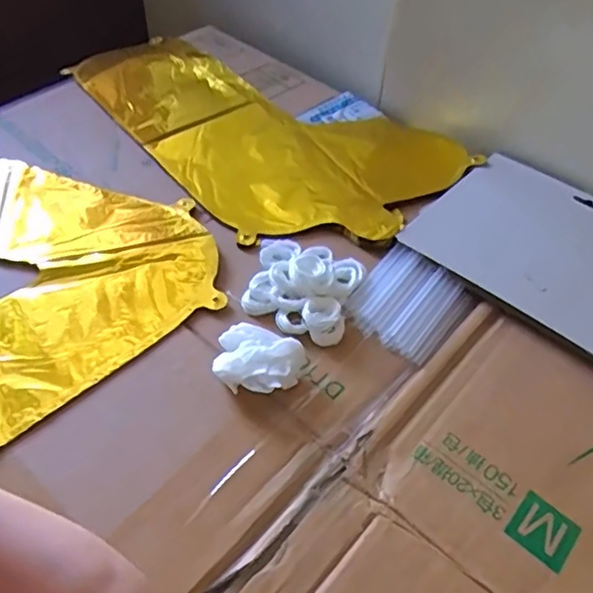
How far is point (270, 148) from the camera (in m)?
0.57
